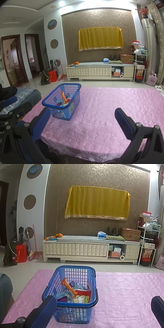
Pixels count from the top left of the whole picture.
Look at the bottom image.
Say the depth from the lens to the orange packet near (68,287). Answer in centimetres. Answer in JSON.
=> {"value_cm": 44.0}
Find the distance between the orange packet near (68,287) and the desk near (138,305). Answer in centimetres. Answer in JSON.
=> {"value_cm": 31.2}
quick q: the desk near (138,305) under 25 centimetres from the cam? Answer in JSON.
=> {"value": false}
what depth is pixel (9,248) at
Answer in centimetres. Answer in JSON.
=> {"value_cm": 163.5}
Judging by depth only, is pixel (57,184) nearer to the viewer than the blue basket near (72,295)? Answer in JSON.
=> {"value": false}
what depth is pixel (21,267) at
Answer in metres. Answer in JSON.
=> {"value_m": 1.656}
